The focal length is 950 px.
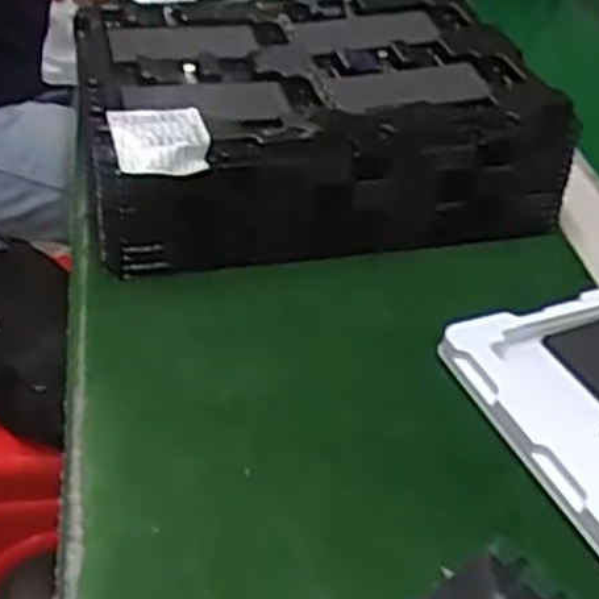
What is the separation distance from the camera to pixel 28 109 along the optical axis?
1.082 m

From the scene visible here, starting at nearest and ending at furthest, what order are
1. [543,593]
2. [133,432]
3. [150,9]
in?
[543,593] → [133,432] → [150,9]

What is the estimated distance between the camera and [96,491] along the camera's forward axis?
1.383 ft

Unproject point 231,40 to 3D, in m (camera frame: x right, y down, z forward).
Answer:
(-0.046, -0.174, 0.641)

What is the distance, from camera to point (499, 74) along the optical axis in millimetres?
617

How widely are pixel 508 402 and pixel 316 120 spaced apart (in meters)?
0.201

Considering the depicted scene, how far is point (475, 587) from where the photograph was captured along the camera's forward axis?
1.285 ft

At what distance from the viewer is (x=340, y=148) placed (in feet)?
1.746

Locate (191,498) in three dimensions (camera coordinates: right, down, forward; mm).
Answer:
(-48, 89, 423)

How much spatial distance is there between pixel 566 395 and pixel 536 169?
15.9 cm

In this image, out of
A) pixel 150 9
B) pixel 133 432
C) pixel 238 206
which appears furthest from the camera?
pixel 150 9

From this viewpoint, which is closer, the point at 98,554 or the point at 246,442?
the point at 98,554

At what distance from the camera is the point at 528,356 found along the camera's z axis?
499 mm

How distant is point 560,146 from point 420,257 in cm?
10.4

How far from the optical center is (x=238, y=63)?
607mm

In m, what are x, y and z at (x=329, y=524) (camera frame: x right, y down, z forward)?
(0.013, 0.099, 0.416)

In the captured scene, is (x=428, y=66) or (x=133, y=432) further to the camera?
(x=428, y=66)

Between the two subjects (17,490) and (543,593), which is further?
(17,490)

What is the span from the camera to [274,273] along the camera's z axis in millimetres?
564

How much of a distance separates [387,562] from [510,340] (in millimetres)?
154

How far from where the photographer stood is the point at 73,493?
16.54 inches

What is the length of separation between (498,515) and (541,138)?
24.4cm

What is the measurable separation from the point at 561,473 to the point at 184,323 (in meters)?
0.212
